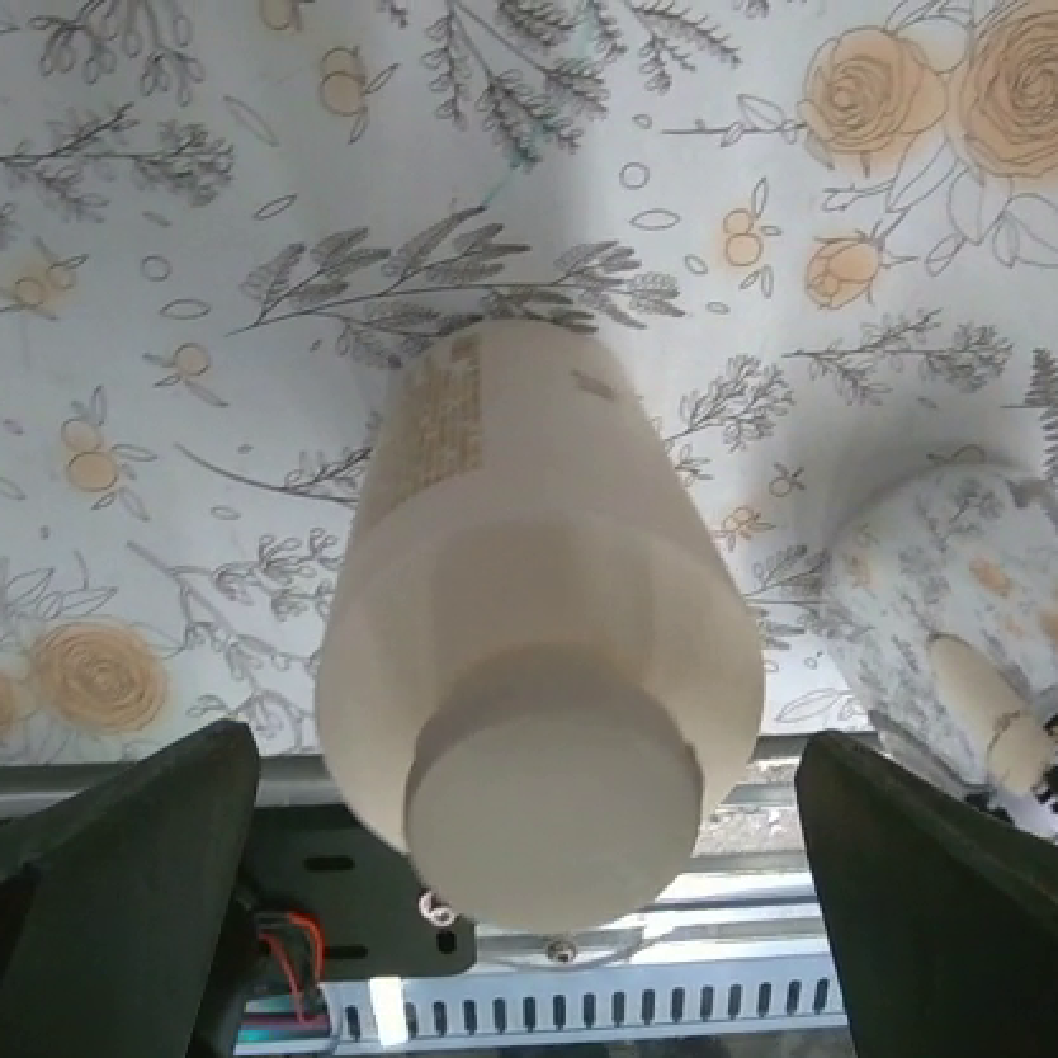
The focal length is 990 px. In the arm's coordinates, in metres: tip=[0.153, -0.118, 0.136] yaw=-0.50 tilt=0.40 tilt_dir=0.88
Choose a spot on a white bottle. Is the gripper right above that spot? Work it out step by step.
White bottle: pixel (541, 660)
Where the gripper would land: (513, 746)
Error right in the picture ~ 0.003 m
Error up in the picture ~ 0.021 m
Picture right, in the arm's axes = (cos(yaw), sin(yaw)) = (cos(-0.50), sin(-0.50)) = (0.878, -0.479)
Picture up, in the arm's axes = (-sin(yaw), cos(yaw)) = (0.479, 0.878)
Move = error right * picture right + error up * picture up = 0.003 * (0.878, -0.479) + 0.021 * (0.479, 0.878) = (0.013, 0.017) m
Goal = tip + move = (0.153, -0.118) + (0.013, 0.017) = (0.166, -0.101) m
Distance to move = sqrt(0.013**2 + 0.017**2) = 0.021 m
Lined up (within 0.02 m)? 0.021 >= 0.02, so no
